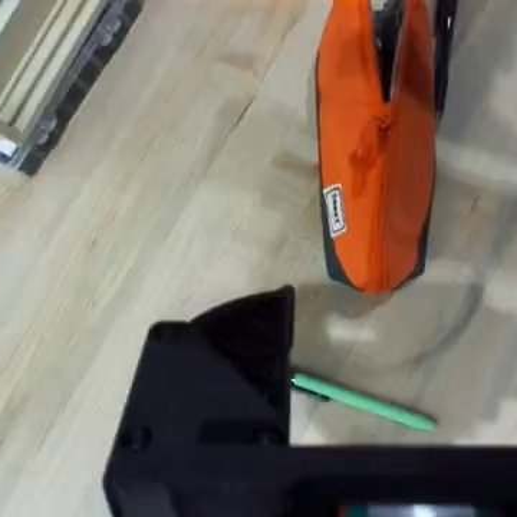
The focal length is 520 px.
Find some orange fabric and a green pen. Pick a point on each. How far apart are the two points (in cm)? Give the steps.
Orange fabric: at (376, 135), depth ≈ 34.6 cm
Green pen: at (313, 385), depth ≈ 41.4 cm
Difference in the image plane ≈ 18.5 cm
Depth difference = 41.4 − 34.6 = 6.8 cm
Straight-line distance = √(difference in the image plane² + depth difference²) = √(18.5² + 6.8²) = 19.7 cm
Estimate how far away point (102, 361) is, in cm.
44.1
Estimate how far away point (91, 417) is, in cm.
43.4
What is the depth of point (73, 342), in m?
0.446
